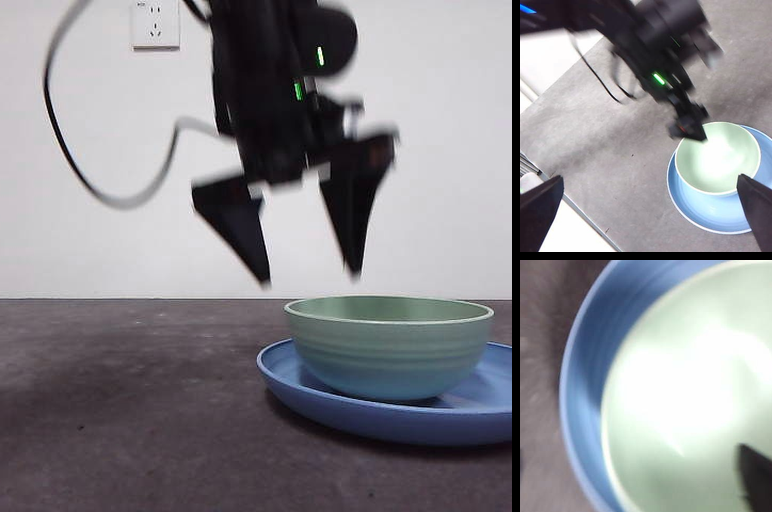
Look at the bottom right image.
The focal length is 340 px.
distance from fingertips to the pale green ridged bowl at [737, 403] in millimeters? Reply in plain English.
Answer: Approximately 99 millimetres.
